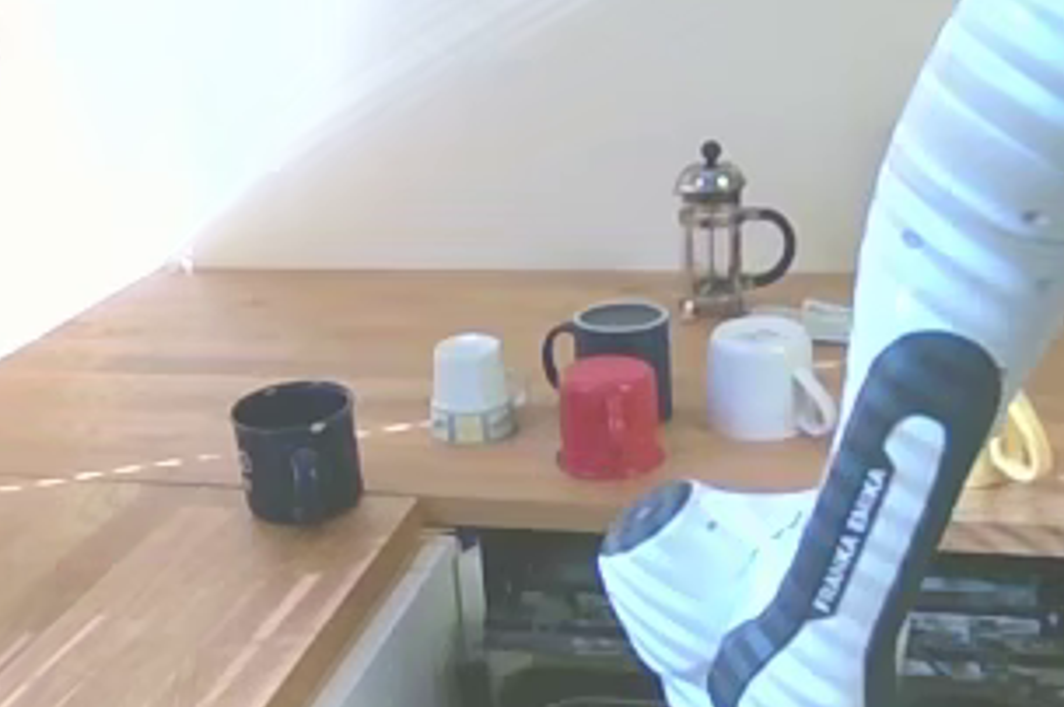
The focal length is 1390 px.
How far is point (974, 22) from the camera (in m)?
0.596
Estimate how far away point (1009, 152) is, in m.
0.596
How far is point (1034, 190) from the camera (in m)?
0.602
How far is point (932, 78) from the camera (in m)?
0.617
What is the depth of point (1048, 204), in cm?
60.5
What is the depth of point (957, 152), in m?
0.608
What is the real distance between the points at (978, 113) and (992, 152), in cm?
1.8
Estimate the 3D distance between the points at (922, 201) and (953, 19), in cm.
7.9
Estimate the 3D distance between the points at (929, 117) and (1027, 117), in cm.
4.4
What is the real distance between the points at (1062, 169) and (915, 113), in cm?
6.9
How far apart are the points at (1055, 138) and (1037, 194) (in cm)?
2.5
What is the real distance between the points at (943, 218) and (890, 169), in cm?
3.8
